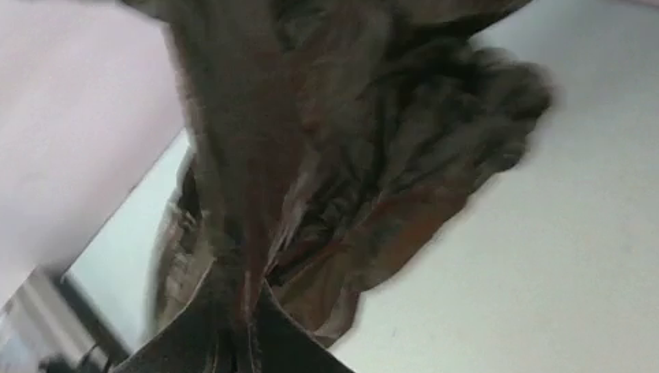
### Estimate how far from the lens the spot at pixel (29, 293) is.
878 millimeters.

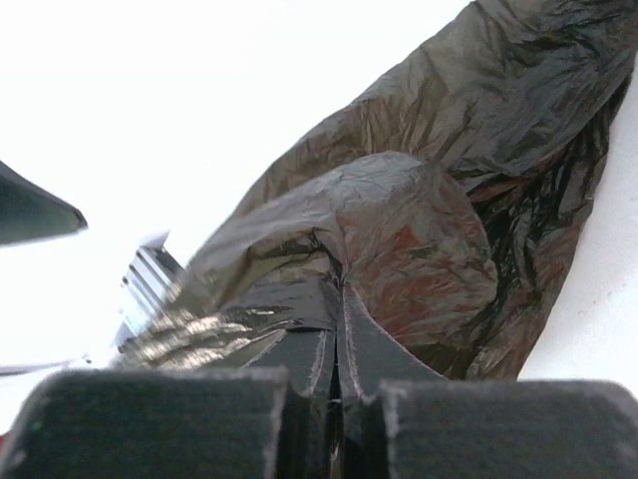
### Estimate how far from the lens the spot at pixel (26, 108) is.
616 millimeters.

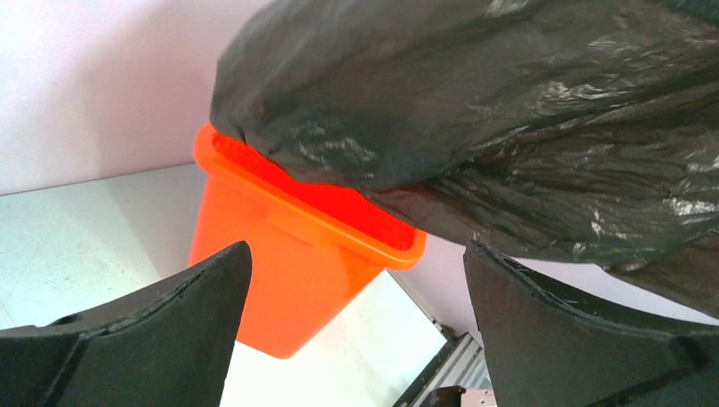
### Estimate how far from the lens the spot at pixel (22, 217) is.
615 millimeters.

